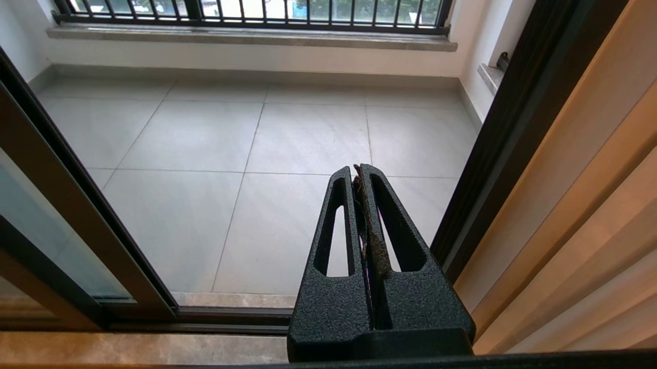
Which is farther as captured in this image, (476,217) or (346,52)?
(346,52)

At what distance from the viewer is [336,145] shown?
5.533 feet

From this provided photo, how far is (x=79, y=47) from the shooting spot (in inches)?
76.16

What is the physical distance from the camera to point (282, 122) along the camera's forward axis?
1.81m

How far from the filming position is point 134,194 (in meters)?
1.42

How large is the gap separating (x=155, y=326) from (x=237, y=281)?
0.28m

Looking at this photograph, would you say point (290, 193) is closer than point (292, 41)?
Yes

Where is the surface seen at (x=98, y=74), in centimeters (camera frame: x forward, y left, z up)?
(206.2, 146.9, 71.8)

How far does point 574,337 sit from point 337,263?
82.6cm

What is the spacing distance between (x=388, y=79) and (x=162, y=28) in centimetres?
138.7

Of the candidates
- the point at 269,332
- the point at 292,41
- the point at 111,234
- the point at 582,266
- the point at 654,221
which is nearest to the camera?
the point at 654,221

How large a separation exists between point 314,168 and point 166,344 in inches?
36.16

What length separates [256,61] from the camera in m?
2.01

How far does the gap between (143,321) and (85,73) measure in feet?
5.98

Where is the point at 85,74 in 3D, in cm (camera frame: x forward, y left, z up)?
(206.2, 154.8, 71.5)

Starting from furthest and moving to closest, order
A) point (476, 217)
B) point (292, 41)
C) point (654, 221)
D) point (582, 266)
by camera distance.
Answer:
point (292, 41), point (476, 217), point (582, 266), point (654, 221)

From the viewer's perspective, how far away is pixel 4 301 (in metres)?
0.92

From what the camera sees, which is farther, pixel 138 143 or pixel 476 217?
pixel 138 143

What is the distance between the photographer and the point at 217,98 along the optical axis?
194.3cm

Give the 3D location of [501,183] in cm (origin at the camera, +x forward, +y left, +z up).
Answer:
(49.9, -26.3, 0.5)

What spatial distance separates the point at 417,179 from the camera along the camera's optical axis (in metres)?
1.54

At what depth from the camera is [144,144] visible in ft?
5.39

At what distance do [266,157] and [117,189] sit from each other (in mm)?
670
